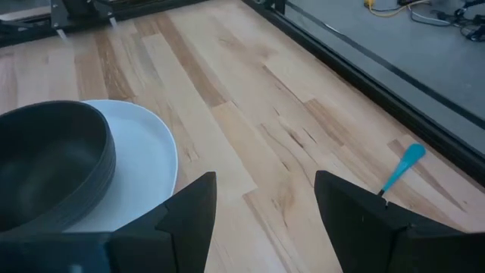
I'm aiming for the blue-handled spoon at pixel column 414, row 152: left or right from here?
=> right
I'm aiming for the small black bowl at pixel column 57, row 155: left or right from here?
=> left
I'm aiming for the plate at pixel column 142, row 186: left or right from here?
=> left
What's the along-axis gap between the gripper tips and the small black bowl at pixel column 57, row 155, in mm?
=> 160 mm
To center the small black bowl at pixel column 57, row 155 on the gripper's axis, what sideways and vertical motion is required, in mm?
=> left: 225 mm, then down: 62 mm
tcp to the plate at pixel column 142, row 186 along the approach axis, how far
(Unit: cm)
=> 15.1 cm
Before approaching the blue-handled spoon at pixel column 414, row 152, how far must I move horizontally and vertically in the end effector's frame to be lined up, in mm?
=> right: 204 mm, then down: 69 mm
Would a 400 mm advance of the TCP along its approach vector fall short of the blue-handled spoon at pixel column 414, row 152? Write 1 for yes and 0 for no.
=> 0
